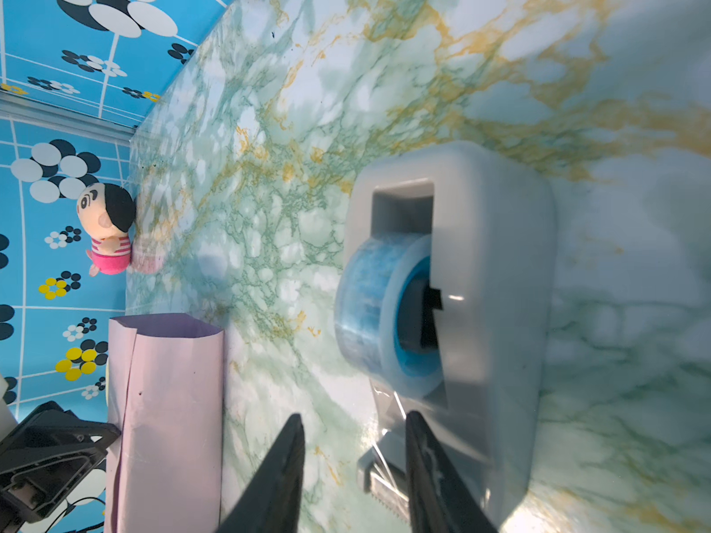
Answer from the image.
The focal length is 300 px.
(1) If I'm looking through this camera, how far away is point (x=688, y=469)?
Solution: 8 cm
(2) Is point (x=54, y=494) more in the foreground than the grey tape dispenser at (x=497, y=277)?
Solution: no
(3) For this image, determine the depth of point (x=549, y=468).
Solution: 10 cm
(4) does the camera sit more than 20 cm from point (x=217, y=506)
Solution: yes
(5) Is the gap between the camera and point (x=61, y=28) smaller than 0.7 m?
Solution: yes
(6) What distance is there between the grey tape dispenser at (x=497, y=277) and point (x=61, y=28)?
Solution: 63 cm
